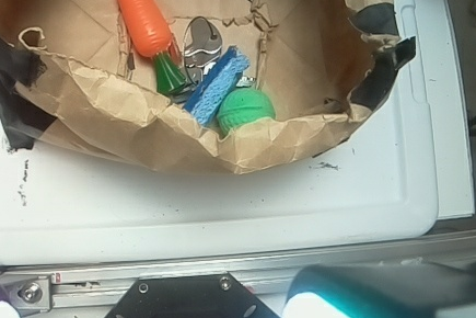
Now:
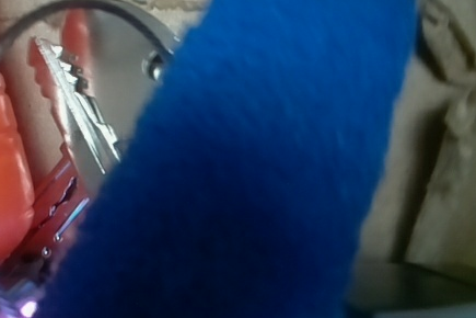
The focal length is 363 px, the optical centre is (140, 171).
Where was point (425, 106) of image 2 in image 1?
[258, 36]
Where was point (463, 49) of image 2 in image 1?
[266, 22]
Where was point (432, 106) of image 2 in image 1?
[260, 36]
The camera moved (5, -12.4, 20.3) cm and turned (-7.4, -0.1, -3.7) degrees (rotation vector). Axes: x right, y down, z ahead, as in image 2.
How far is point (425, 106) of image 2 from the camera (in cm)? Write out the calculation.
Same point in image 1: (258, 36)
Lens distortion: too large to triangulate
Depth ≈ 6.2 cm
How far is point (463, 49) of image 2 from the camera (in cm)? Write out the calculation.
Same point in image 1: (266, 22)
Lens distortion: too large to triangulate
Depth ≈ 5.9 cm
